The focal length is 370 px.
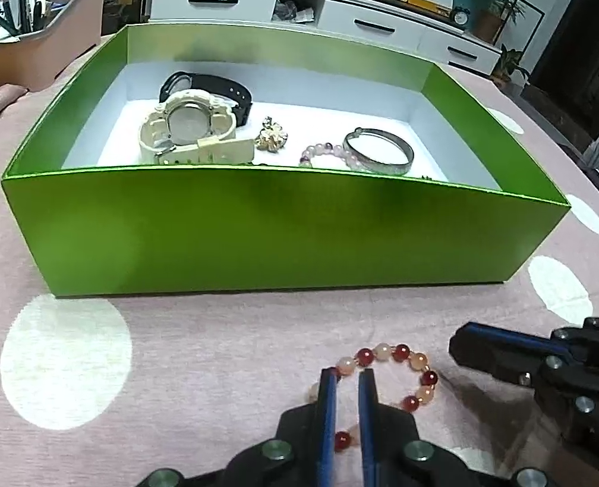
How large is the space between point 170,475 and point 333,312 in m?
0.124

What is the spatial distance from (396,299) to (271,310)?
6.9 centimetres

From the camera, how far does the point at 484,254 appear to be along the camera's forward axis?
188 mm

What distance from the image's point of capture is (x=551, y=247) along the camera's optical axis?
0.267m

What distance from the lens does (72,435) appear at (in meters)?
0.112

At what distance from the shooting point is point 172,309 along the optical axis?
162 millimetres

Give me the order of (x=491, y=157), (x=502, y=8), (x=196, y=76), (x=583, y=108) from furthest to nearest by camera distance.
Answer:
(x=583, y=108) > (x=502, y=8) > (x=196, y=76) > (x=491, y=157)

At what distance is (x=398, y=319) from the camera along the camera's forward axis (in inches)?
7.19

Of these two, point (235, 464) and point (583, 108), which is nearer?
point (235, 464)

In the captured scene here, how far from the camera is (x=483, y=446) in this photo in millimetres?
138

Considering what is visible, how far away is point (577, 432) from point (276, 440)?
0.300ft

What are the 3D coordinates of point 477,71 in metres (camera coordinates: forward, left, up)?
(1.968, -1.094, 1.152)

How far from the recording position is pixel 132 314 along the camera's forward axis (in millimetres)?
156

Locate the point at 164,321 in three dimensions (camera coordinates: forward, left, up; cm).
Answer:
(15.7, 6.3, -3.4)

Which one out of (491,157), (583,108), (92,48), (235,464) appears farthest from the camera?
(583,108)

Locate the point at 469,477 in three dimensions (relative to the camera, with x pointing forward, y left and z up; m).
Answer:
(0.059, -0.035, -0.049)

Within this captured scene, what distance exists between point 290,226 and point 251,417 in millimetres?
79

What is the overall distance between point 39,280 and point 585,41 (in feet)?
11.095

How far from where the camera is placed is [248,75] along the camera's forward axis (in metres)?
0.286

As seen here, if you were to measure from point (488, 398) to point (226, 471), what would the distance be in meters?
0.148

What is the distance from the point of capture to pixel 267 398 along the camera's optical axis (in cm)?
14.2

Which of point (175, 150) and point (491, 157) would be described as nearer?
point (175, 150)

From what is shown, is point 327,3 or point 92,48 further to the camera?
point 327,3
